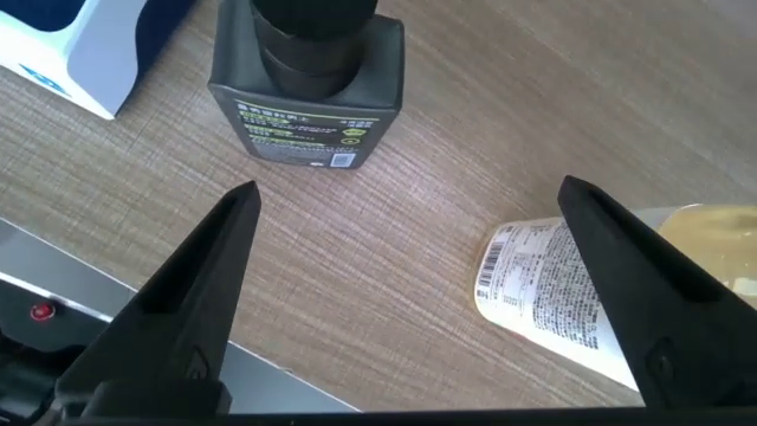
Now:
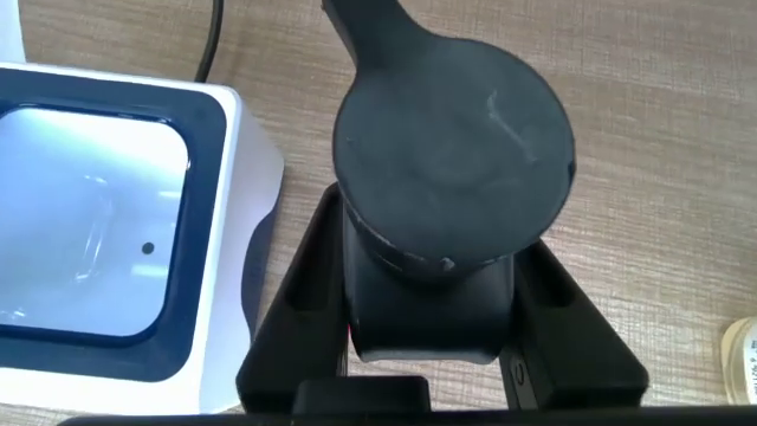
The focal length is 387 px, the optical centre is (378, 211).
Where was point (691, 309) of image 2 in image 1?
[482, 205]
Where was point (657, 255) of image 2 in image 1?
[477, 160]
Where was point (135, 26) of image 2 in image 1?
out of view
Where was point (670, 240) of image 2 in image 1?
[492, 154]
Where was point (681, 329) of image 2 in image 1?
[467, 215]
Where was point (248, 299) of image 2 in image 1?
[145, 45]
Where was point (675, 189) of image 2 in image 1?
[516, 122]
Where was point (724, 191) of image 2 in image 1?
[550, 139]
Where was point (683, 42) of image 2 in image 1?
[582, 21]
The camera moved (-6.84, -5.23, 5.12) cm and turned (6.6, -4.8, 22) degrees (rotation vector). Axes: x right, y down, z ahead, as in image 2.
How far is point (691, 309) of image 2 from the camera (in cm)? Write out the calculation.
Same point in image 1: (482, 205)
Lens distortion: small
Corrected for the turn = (482, 205) rotated by (-6.6, 4.8, -22) degrees = (515, 203)
Parallax in x = 515 - 691 = -176 px
Pixels from centre = 515 - 378 = 137 px
Depth = (focal length * move right - pixels from centre * move ahead) / parallax = (387 * (-6.84) - 137 * 5.12) / (-176) = (-2647.08 - 701.44) / (-176) = -3348.52 / (-176) = 19.0 cm
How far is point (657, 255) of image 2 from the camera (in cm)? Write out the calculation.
Same point in image 1: (477, 160)
Lens distortion: small
Corrected for the turn = (477, 160) rotated by (-6.6, 4.8, -22) degrees = (492, 163)
Parallax in x = 492 - 657 = -165 px
Pixels from centre = 492 - 378 = 114 px
Depth = (focal length * move right - pixels from centre * move ahead) / parallax = (387 * (-6.84) - 114 * 5.12) / (-165) = (-2647.08 - 583.68) / (-165) = -3230.76 / (-165) = 19.6 cm
